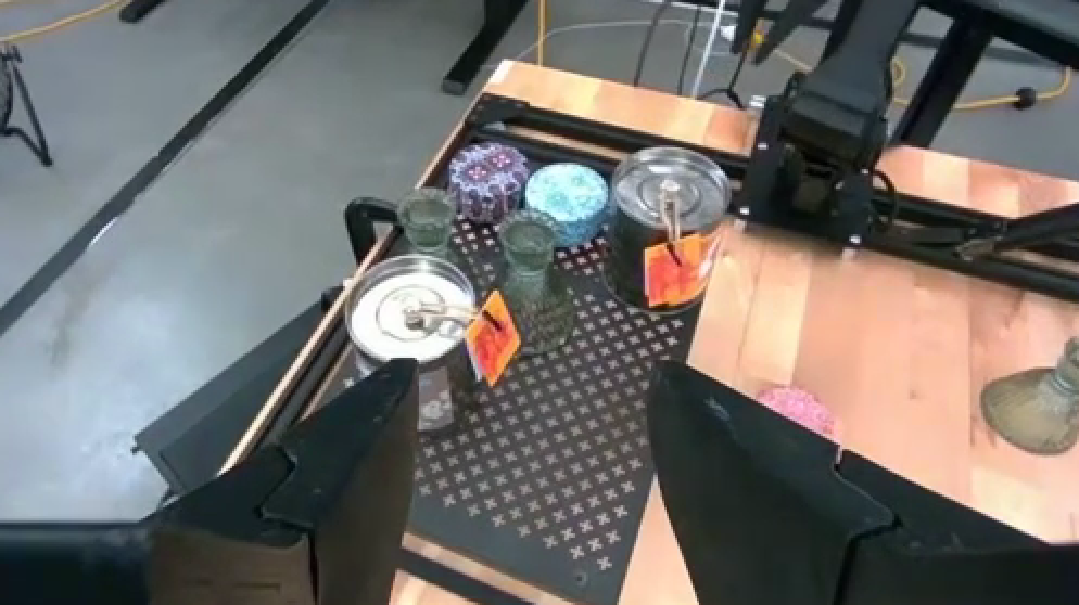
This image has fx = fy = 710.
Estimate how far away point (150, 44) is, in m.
2.541
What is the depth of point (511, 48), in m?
2.465
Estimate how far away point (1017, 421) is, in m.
0.561
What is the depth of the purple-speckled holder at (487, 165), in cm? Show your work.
Physical span ≈ 5.6 cm
Opposite edges: (450, 183), (524, 183)
Span in pixels = 524 − 450 = 74 px
Distance = focal length × physical span ÷ span in pixels = 710 × 5.6 ÷ 74 = 53.7 cm
